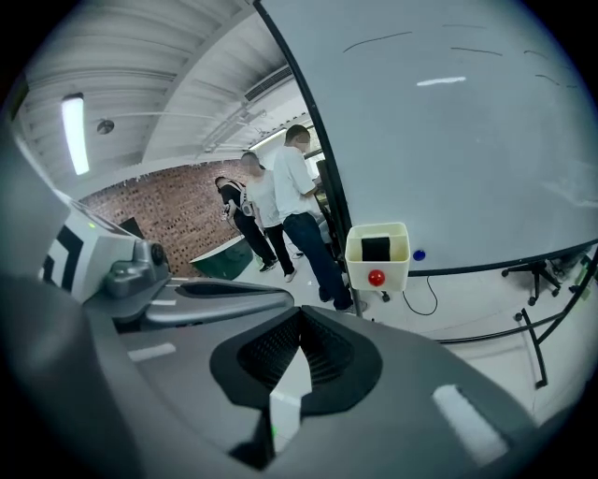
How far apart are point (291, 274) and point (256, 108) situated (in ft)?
9.695

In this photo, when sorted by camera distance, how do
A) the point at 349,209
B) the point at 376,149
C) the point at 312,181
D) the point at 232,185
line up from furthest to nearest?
the point at 232,185 → the point at 312,181 → the point at 349,209 → the point at 376,149

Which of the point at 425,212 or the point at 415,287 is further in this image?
the point at 415,287

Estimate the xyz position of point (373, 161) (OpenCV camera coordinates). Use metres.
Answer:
(0.144, -0.149, 0.240)

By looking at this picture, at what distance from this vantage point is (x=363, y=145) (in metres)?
0.232

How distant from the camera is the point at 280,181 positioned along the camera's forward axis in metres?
0.899

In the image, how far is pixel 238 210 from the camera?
6.956 feet

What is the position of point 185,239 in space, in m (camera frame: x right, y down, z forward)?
(-2.269, 0.051, 2.353)

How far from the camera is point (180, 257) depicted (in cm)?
223.6

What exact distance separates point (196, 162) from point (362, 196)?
3813 mm

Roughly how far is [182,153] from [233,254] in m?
2.416

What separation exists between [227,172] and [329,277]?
12.016ft

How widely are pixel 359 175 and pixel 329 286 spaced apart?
3.146ft

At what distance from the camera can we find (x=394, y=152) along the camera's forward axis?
21.2 centimetres

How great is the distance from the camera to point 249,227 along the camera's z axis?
7.286 ft

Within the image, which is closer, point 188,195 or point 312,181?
point 312,181

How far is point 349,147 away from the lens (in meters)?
0.246

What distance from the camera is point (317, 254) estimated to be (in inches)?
40.05

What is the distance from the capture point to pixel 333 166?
0.912ft

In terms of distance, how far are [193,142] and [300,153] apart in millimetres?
3071

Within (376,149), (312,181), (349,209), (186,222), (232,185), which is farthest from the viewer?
(186,222)

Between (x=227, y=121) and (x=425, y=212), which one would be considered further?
(x=227, y=121)

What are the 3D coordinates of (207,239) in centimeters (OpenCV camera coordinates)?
(-198.1, 3.6, 272.8)
